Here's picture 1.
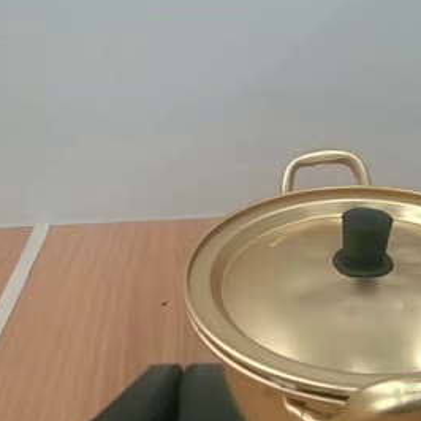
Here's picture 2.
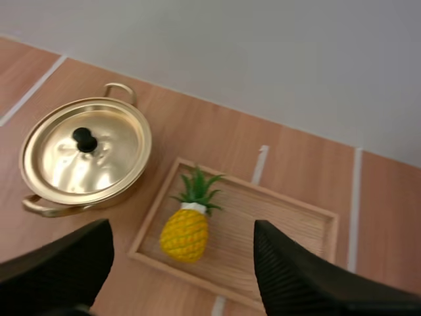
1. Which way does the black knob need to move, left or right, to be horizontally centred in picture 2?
Right.
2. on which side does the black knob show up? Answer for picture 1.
Right.
